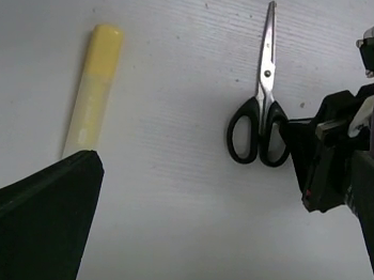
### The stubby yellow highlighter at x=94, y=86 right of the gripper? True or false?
False.

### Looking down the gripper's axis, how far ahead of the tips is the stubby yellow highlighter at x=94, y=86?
Approximately 0.144 m.

